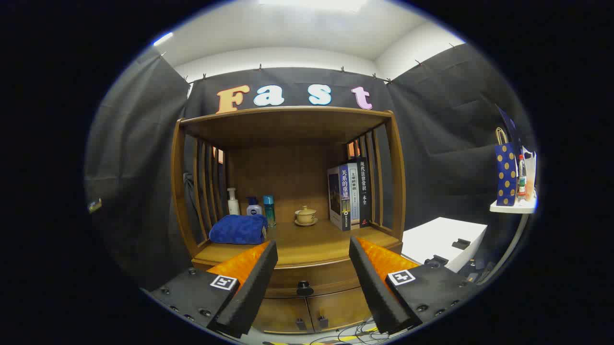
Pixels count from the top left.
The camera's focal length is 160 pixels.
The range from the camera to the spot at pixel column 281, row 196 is 70 cm.
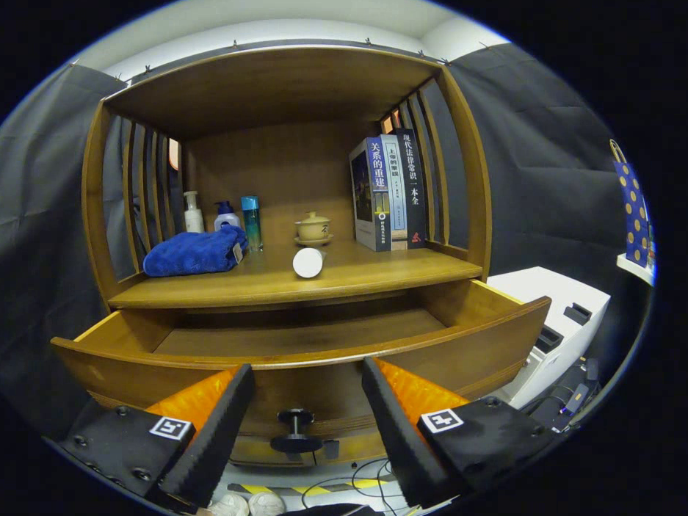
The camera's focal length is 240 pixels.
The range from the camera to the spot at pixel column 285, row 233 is 64 cm.
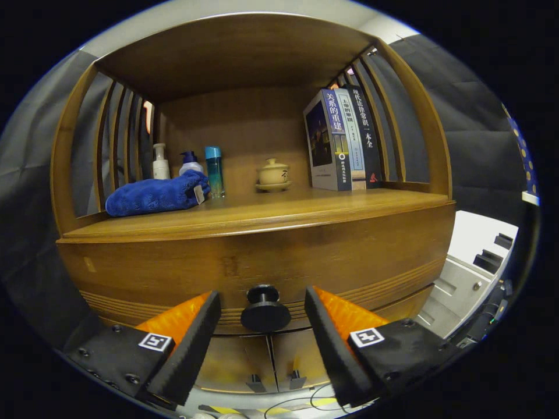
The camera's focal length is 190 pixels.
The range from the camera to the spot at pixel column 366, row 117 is 35 cm.
